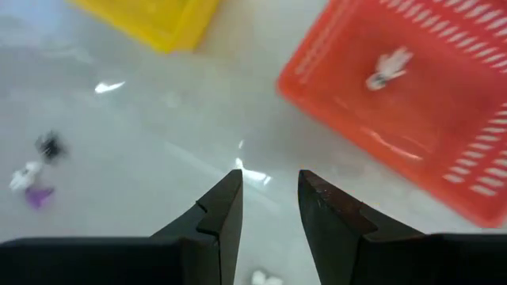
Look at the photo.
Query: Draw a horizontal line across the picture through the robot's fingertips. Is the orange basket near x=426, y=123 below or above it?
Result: The orange basket near x=426, y=123 appears above the robot's fingertips in the picture.
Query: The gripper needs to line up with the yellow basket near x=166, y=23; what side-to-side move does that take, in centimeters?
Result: About 8.5 centimeters to the left, I think.
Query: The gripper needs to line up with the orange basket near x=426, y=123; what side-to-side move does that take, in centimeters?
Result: About 12.5 centimeters to the right, I think.
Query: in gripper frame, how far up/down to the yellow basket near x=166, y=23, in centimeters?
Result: You'd move 7.4 centimeters up.
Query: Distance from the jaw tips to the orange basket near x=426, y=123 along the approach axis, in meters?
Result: Roughly 0.095 meters.
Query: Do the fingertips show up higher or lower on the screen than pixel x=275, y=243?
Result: The fingertips are higher in the shot.
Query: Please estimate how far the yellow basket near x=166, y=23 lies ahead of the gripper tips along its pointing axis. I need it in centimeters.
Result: 15.4 centimeters along the approach axis.
